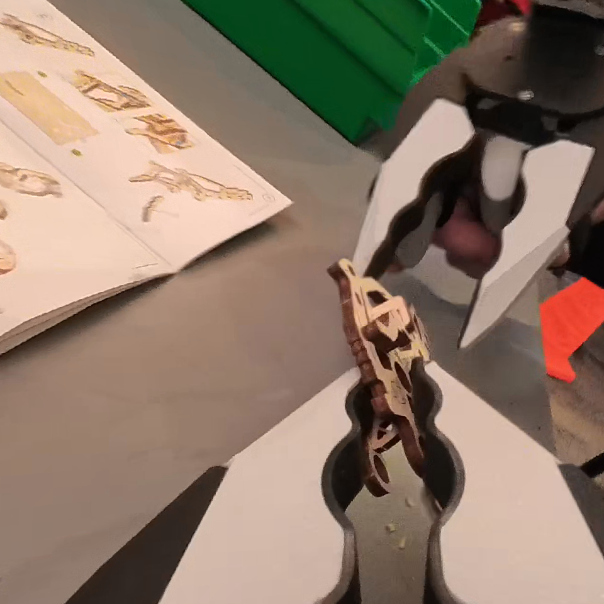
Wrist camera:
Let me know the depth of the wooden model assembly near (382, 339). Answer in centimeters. ~12.4 centimeters
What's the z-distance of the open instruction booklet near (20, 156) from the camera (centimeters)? ~24.0 centimeters
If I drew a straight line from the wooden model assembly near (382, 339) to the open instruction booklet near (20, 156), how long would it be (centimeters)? ~18.1 centimeters
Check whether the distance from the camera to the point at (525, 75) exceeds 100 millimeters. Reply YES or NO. YES
